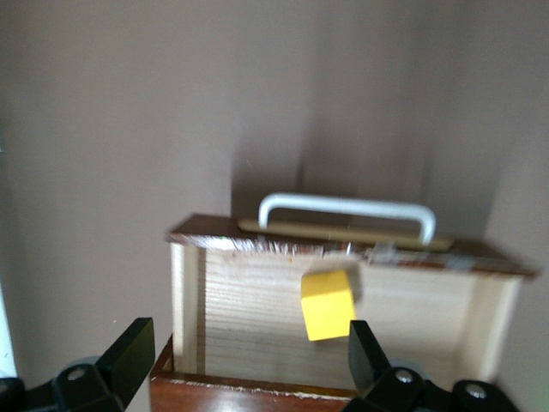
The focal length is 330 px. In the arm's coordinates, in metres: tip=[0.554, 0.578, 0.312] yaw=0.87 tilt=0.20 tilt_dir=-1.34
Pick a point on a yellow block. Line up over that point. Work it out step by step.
Yellow block: pixel (327, 293)
Going straight down, the gripper lands at: (293, 188)
Error right in the picture ≈ 0.043 m
Error up in the picture ≈ -0.075 m
Picture right, in the arm's axes = (cos(yaw), sin(yaw)) = (cos(0.87), sin(0.87)) = (0.645, 0.764)
Picture up, in the arm's axes = (-sin(yaw), cos(yaw)) = (-0.764, 0.645)
Move = error right × picture right + error up × picture up = 0.043 × (0.645, 0.764) + (-0.075) × (-0.764, 0.645) = (0.085, -0.016) m
New position = tip + move = (0.554, 0.578) + (0.085, -0.016) = (0.639, 0.562) m
Length of the move = √(0.085² + (-0.016)²) = 0.086 m
Already lined up (within 0.02 m)? 0.086 ≥ 0.02, so no
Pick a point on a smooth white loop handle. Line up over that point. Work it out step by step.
Smooth white loop handle: pixel (288, 201)
Going straight down, the gripper lands at: (293, 188)
Error right in the picture ≈ 0.004 m
Error up in the picture ≈ 0.020 m (as if seen from straight overhead; perspective puts the point's pixel below the landing spot)
Picture right, in the arm's axes = (cos(yaw), sin(yaw)) = (cos(0.87), sin(0.87)) = (0.645, 0.764)
Picture up, in the arm's axes = (-sin(yaw), cos(yaw)) = (-0.764, 0.645)
Move = error right × picture right + error up × picture up = 0.004 × (0.645, 0.764) + 0.020 × (-0.764, 0.645) = (-0.013, 0.016) m
New position = tip + move = (0.554, 0.578) + (-0.013, 0.016) = (0.541, 0.594) m
Length of the move = √((-0.013)² + 0.016²) = 0.021 m
Already lined up (within 0.02 m)? 0.021 ≥ 0.02, so no
